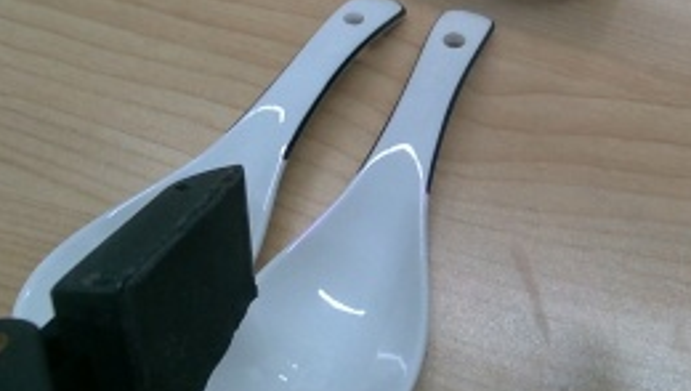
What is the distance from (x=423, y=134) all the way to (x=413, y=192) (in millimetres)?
17

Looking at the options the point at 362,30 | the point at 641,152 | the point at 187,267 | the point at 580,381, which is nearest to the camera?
the point at 187,267

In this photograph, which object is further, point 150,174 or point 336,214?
point 150,174

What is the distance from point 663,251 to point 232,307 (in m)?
0.105

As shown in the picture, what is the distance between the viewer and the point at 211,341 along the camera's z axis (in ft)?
0.277

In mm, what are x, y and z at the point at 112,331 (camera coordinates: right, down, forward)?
(-25, 15, 68)

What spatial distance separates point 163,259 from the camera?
73 millimetres

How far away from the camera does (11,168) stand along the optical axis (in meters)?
0.175

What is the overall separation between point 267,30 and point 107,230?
8.7cm

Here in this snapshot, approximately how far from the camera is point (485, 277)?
139 mm

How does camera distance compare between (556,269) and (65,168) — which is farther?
(65,168)

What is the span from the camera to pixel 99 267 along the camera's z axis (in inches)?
2.81

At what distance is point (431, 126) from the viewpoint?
14.7 cm

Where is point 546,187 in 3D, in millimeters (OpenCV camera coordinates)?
(53, -2, 147)

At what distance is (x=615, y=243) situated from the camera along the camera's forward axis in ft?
0.451

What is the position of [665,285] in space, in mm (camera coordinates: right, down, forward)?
(77, 22, 131)

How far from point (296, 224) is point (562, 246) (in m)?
0.068

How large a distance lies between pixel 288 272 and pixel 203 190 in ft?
0.162

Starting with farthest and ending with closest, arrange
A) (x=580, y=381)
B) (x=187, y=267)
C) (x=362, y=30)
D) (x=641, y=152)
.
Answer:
(x=362, y=30) > (x=641, y=152) > (x=580, y=381) > (x=187, y=267)

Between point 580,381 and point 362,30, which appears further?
point 362,30

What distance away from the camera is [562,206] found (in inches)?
5.68

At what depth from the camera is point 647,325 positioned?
127mm

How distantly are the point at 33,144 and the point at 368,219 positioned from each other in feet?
0.343
